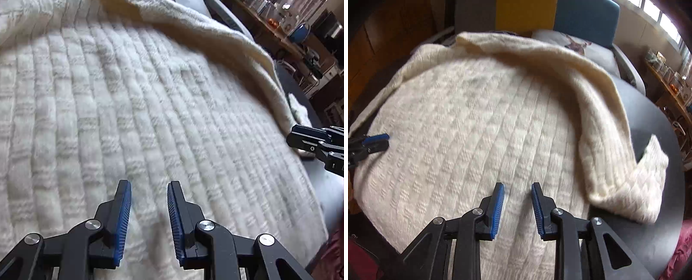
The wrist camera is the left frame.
Ranking the surface at x=134, y=148 and the cluttered wooden shelf at x=279, y=18 by depth, the farther comes out as the cluttered wooden shelf at x=279, y=18.
In the depth comparison of the surface at x=123, y=153 and the surface at x=296, y=18, the closer one is the surface at x=123, y=153.
The front-to-back separation from the surface at x=136, y=275 back to the surface at x=108, y=70 is seven centimetres.
The photo places the surface at x=4, y=129 at a depth of ten centimetres.
The camera depth at the surface at x=187, y=185 is fifteen centimetres.
The cluttered wooden shelf at x=279, y=18 lies at a distance from the surface at x=4, y=129 of about one hundred fifty-two centimetres.
